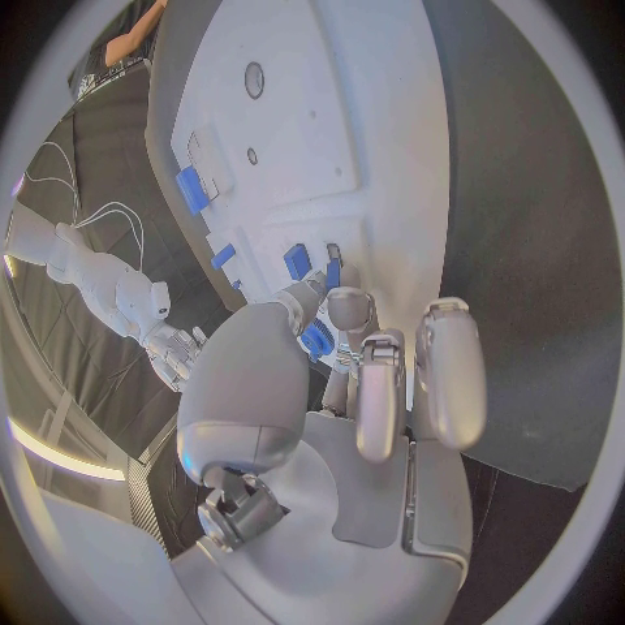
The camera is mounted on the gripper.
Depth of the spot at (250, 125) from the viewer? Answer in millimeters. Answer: 103 millimetres
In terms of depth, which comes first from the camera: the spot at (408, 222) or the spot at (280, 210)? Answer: the spot at (408, 222)
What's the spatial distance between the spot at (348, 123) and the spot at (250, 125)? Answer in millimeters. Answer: 85 millimetres
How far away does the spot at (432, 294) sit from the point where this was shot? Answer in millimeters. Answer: 102 millimetres
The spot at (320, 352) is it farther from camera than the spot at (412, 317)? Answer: yes
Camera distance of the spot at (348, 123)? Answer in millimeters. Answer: 72 millimetres
